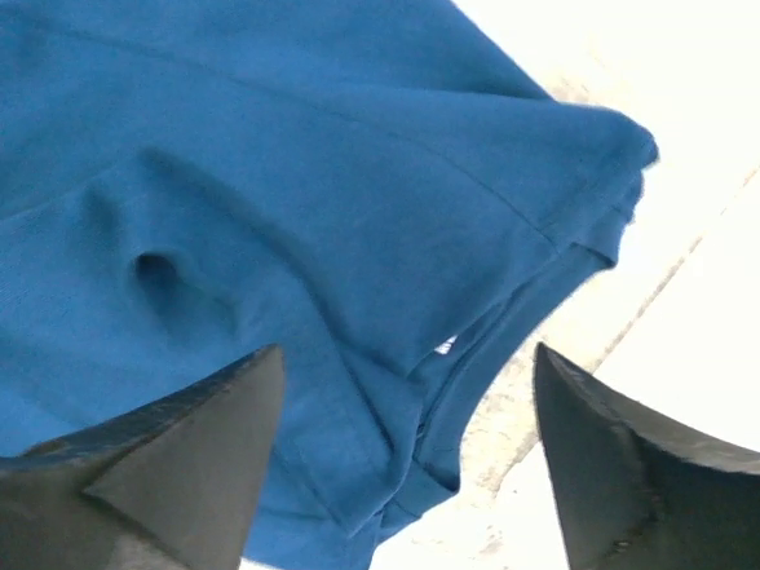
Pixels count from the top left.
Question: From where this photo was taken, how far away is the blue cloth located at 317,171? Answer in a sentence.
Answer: Looking through the camera, the blue cloth located at 317,171 is about 18.5 cm away.

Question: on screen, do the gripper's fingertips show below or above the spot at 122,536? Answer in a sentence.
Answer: The gripper's fingertips appear above the spot at 122,536 in the camera image.

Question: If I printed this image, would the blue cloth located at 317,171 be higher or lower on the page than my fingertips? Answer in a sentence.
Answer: The blue cloth located at 317,171 is higher in the image.

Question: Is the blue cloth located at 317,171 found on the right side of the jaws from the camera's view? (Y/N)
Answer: N

